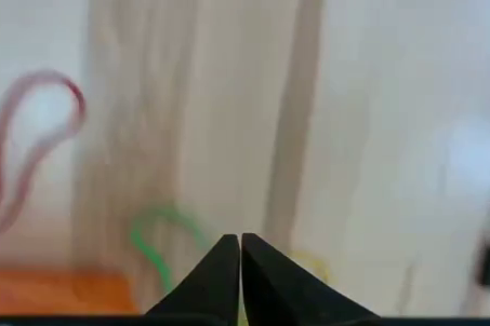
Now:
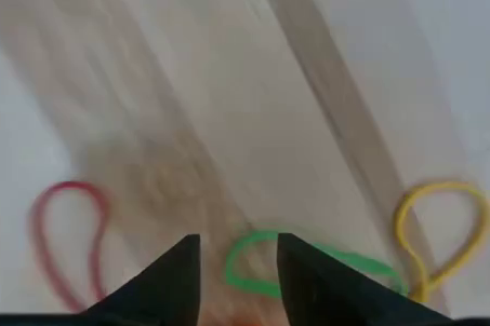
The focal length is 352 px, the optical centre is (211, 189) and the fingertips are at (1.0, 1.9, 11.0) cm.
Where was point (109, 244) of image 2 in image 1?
[60, 152]
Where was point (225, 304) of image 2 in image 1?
[116, 255]
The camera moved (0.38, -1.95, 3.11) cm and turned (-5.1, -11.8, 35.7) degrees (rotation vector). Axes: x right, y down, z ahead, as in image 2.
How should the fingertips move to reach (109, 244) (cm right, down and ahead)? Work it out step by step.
In image 1: (60, 152)
Lens distortion: small
Without the rotation = (60, 152) rotated by (5.1, 11.8, -35.7) degrees = (133, 194)
Shift in y = 194 - 244 = -50 px
Pixels from centre = 194 - 189 = 5 px
Depth = (focal length × move down - pixels from centre × move ahead) / shift = (352 × (-1.95) - 5 × 3.11) / (-50) = (-686.4 - 15.55) / (-50) = -701.95 / (-50) = 14.0 cm
Right of the camera = (x - centre x) × depth / focal length = (109 - 211) × 14.0 / 352 = -4.1 cm
Down from the camera = (y - centre y) × depth / focal length = (244 - 189) × 14.0 / 352 = 2.2 cm
Offset = (right, down, depth) - fingertips = (-4.1, 2.2, 14.0) - (1.0, 1.9, 11.0) = (-5.1, 0.3, 3.0) cm
Between the fingers? no
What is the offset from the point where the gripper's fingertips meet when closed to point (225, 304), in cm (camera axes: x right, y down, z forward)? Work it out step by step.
In image 1: (116, 255)
Lens distortion: small
Without the rotation = (116, 255) rotated by (5.1, 11.8, -35.7) degrees = (232, 244)
Shift in y = 244 - 304 = -60 px
Pixels from centre = 244 - 189 = 55 px
Depth = (focal length × move down - pixels from centre × move ahead) / shift = (352 × (-1.95) - 55 × 3.11) / (-60) = (-686.4 - 171.05) / (-60) = -857.45 / (-60) = 14.3 cm
Right of the camera = (x - centre x) × depth / focal length = (225 - 211) × 14.3 / 352 = 0.6 cm
Down from the camera = (y - centre y) × depth / focal length = (304 - 189) × 14.3 / 352 = 4.7 cm
Offset = (right, down, depth) - fingertips = (0.6, 4.7, 14.3) - (1.0, 1.9, 11.0) = (-0.4, 2.8, 3.3) cm
Between the fingers? no
